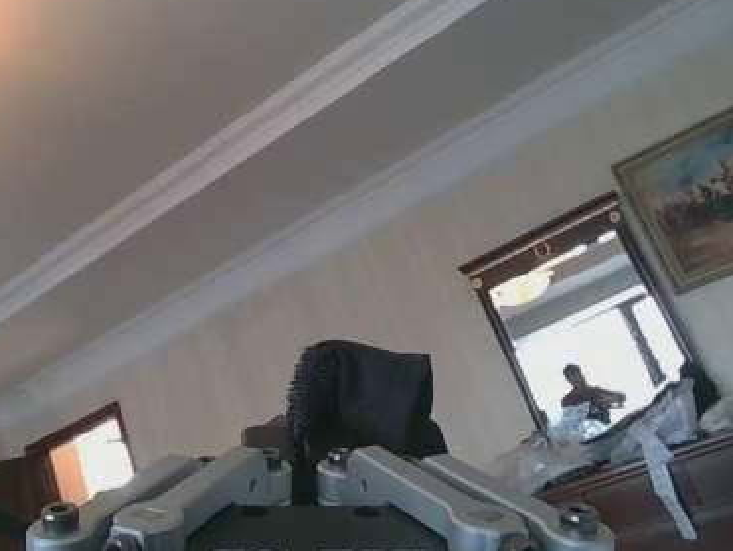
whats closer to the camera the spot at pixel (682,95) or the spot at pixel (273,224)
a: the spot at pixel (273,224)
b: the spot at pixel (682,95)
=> b
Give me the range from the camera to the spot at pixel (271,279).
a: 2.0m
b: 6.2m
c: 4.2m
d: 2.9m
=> c
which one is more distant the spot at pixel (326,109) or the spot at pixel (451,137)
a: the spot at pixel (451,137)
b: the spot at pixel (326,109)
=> a
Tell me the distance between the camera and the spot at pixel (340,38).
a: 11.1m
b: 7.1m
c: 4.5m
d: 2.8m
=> d
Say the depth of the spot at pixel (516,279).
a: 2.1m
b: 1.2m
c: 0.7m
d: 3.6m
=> d
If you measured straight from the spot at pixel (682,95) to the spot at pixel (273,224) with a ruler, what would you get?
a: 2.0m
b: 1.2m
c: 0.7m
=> a
